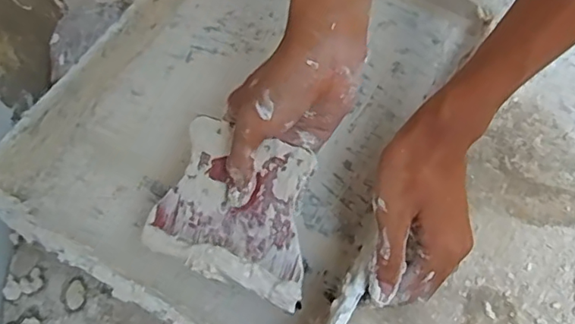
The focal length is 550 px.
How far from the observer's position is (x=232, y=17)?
0.509 metres

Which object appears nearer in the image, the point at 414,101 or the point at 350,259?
the point at 350,259

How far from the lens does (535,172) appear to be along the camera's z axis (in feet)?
1.487

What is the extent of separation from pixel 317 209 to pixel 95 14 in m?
0.312

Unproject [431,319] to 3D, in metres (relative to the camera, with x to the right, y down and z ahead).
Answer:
(0.108, 0.119, 0.414)

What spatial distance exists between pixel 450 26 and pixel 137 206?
315mm

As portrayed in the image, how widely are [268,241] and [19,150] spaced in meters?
0.204

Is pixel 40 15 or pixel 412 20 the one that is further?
pixel 40 15

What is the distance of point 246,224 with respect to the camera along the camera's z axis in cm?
38.1

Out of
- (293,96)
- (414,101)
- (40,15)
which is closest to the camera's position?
(293,96)

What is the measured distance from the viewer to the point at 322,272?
16.67 inches

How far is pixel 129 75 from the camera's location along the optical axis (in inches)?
19.18

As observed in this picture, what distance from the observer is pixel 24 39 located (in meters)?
0.537

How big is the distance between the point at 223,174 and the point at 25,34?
290 millimetres

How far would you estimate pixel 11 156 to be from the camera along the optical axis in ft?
1.374

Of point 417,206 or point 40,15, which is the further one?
point 40,15

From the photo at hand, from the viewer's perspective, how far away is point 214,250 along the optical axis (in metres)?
0.381

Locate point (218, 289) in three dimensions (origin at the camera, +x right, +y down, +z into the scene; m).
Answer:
(-0.053, 0.099, 0.432)

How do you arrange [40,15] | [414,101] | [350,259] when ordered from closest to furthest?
[350,259]
[414,101]
[40,15]

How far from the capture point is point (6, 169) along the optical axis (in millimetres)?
417

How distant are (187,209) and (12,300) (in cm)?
17.3

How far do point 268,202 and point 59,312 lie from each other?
19.9 centimetres

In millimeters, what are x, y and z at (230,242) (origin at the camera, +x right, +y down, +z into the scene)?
(-39, 56, 385)
